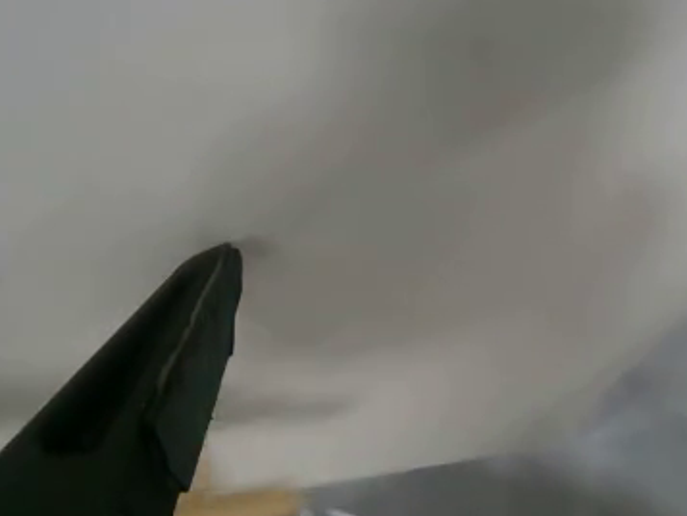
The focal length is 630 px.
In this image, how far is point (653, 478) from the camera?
623 millimetres

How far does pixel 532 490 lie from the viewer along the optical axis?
0.69 meters

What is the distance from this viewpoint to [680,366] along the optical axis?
63.3 centimetres

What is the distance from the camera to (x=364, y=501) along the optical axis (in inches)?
31.31

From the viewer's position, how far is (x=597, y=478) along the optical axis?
25.73 inches
